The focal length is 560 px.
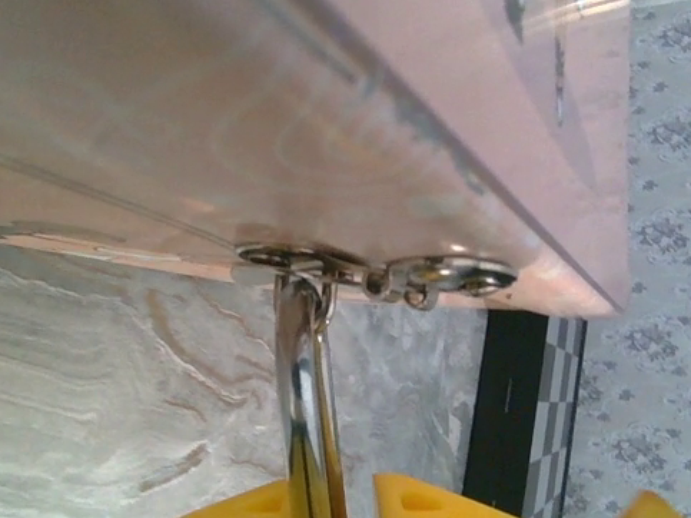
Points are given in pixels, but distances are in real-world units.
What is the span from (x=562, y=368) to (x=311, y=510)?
41.2cm

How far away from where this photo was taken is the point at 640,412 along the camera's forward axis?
57.8 centimetres

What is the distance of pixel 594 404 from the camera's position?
0.60m

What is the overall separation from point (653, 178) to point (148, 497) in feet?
2.11

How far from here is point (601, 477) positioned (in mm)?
578

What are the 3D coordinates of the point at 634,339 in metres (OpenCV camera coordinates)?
(0.308, 0.087, 0.598)

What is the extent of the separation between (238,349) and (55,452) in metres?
0.06

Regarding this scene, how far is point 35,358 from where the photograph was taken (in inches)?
4.44

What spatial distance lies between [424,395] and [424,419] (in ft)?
0.05

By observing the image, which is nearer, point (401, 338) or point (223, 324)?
point (223, 324)

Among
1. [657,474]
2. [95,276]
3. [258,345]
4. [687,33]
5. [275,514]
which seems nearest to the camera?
[275,514]

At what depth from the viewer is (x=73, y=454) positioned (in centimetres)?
12.1

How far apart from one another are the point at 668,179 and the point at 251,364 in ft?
1.97

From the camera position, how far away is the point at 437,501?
76 mm

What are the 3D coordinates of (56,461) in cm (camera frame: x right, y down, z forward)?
(-6.3, 4.4, 11.8)

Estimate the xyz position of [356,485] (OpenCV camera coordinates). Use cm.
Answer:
(0.5, 9.9, 23.9)

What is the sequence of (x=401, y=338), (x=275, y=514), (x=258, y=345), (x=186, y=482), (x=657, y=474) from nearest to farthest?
(x=275, y=514) → (x=186, y=482) → (x=258, y=345) → (x=401, y=338) → (x=657, y=474)

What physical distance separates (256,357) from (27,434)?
0.07 m

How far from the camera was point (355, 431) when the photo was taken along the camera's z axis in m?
0.23

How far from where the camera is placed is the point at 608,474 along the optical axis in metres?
0.58

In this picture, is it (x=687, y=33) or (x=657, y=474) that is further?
(x=687, y=33)

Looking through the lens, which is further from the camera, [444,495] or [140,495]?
[140,495]

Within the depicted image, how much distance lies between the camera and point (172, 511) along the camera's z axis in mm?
147
